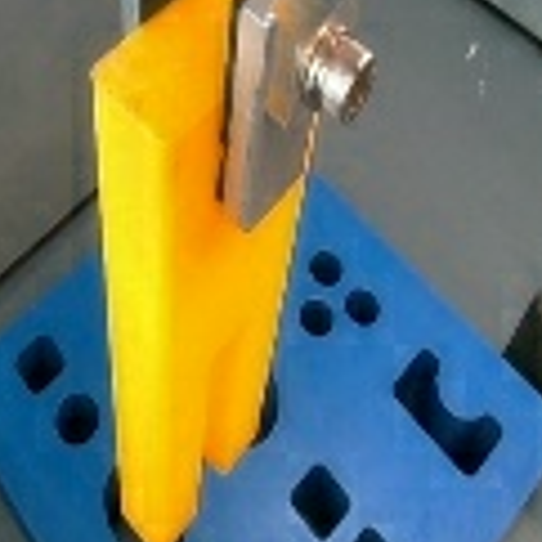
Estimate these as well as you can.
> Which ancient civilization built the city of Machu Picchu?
Machu Picchu was built by the Inca.
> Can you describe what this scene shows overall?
A tall yellow piece stands in front of a blue board that has dark holes of several shapes cut into it. A metal plate with a shiny bolt-like part is against the upper part of the yellow piece. The surface around the board is grey.
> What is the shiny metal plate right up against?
The tall yellow piece
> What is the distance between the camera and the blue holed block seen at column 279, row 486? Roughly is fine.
The blue holed block seen at column 279, row 486 appears at a camera distance of 0.35 m.
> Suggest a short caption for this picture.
Yellow piece over a blue shape board
